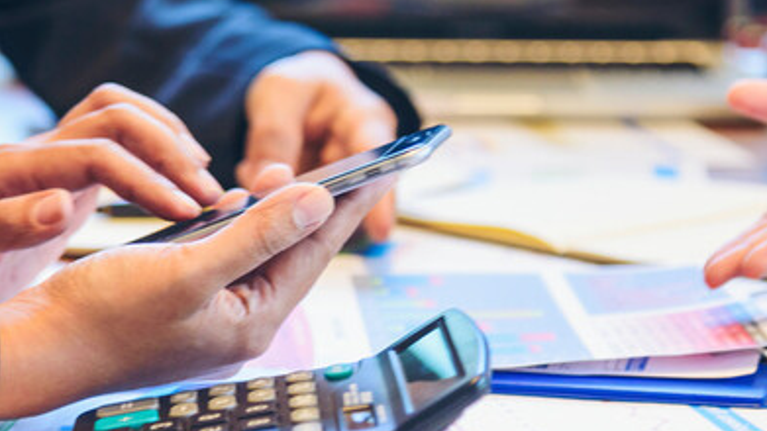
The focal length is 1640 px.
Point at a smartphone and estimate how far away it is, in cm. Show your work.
Position in the image: (324, 177)
Endpoints: (132, 243), (446, 138)
Size in the image = sqrt((446 - 132)^2 + (243 - 138)^2) = 331 px
Actual size: about 14.0 cm
Depth = focal length * actual size / size in the image = 1640 * 14.0 / 331 = 69.4 cm
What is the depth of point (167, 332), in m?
0.66
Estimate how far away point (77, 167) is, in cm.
75.8
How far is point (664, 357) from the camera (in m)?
0.73
